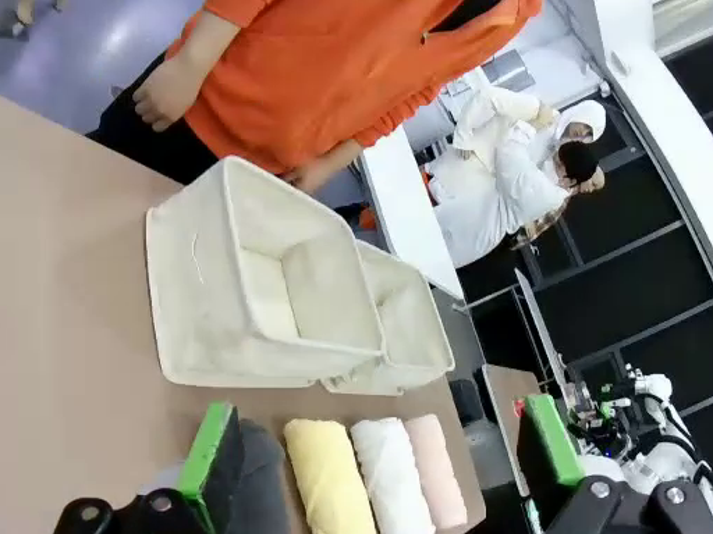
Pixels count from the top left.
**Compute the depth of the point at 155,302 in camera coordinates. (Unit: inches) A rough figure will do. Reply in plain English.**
The distance between the lens and the point at 155,302 is 21in.

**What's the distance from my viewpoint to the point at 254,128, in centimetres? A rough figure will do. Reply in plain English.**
The distance from the camera to the point at 254,128 is 88cm.

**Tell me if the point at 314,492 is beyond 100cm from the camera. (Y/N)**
N.

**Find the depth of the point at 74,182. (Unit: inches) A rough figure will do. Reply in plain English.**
The point at 74,182 is at a depth of 19in.

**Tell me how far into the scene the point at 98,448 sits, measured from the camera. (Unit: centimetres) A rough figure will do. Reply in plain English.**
The point at 98,448 has a depth from the camera of 39cm.

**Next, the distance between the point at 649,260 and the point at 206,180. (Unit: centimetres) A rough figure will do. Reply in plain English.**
The point at 206,180 lies at a distance from the point at 649,260 of about 444cm.

